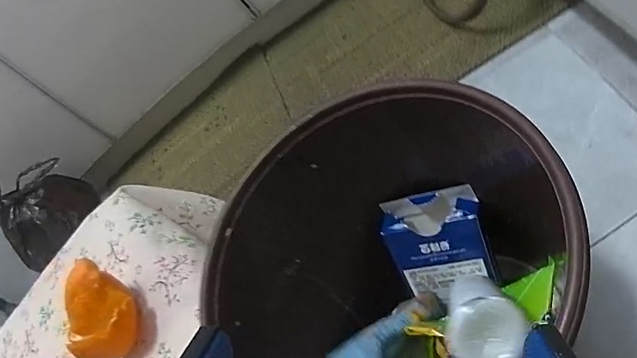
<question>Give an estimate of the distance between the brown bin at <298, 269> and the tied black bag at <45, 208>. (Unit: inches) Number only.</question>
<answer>26.5</answer>
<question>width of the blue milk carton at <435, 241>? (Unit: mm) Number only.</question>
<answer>88</answer>
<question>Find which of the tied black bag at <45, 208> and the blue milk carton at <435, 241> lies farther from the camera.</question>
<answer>tied black bag</answer>
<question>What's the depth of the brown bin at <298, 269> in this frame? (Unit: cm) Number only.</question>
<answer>40.8</answer>
